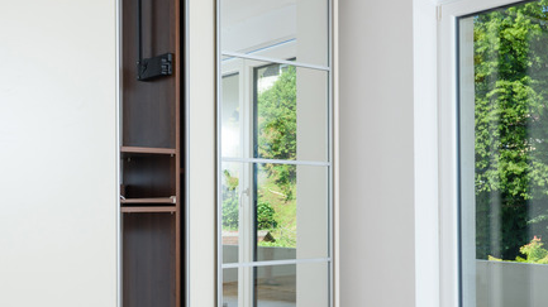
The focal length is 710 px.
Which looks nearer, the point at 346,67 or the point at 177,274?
the point at 177,274

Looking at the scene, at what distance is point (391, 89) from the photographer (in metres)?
4.26

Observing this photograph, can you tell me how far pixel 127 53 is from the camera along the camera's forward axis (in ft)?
13.7

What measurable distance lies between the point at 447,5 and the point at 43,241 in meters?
2.64

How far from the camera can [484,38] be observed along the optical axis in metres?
4.03

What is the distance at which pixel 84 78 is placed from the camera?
349 cm

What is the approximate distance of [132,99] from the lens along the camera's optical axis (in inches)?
164

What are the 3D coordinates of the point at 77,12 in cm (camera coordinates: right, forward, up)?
(-96, 348, 70)

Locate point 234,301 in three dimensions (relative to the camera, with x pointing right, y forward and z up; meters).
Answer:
(-0.22, 4.00, -0.84)

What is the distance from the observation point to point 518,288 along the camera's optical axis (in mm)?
3809

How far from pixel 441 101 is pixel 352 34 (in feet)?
2.44

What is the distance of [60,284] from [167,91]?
1.18m

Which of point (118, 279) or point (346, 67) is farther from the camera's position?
point (346, 67)

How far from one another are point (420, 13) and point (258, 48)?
99 centimetres

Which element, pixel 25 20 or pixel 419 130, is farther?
pixel 419 130

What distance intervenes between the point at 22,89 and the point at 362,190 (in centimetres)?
213

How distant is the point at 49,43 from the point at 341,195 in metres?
2.07

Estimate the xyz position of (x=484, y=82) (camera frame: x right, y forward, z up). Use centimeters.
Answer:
(121, 402, 41)

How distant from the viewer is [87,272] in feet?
11.3

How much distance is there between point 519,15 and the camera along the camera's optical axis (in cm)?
386

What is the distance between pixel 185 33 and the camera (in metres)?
3.86
